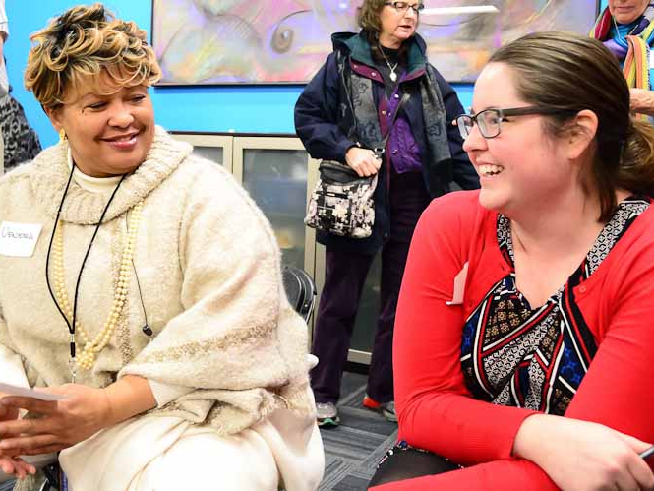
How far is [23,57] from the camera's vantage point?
4726 millimetres

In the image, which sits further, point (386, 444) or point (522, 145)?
point (386, 444)

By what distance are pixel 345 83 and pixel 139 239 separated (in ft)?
5.01

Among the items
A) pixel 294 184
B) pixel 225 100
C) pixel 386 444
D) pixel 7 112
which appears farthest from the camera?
pixel 225 100

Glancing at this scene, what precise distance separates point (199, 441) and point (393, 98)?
1748 millimetres

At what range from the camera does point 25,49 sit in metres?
4.75

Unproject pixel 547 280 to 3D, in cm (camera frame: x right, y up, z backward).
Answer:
(36, -6, -117)

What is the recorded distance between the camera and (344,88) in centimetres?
262

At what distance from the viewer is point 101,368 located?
126 centimetres

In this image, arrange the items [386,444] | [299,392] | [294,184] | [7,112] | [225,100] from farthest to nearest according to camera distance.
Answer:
1. [225,100]
2. [294,184]
3. [386,444]
4. [7,112]
5. [299,392]

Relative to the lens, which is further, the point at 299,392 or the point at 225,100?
the point at 225,100

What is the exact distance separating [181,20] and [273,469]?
3.49 metres

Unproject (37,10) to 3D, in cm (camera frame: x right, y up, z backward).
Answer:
(-195, 158, -466)

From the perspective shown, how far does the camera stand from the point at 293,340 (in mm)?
1322

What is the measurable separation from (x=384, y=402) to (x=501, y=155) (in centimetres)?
193

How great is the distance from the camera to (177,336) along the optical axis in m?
1.19

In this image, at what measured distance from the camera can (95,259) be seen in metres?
1.29

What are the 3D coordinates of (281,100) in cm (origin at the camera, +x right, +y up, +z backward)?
(-25, 80, -388)

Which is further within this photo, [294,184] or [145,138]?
[294,184]

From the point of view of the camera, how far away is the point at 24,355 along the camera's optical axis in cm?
134

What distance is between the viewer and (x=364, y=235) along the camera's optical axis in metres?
2.55

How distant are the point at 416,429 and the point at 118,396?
1.64 ft

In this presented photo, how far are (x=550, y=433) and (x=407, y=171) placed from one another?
1.70 m
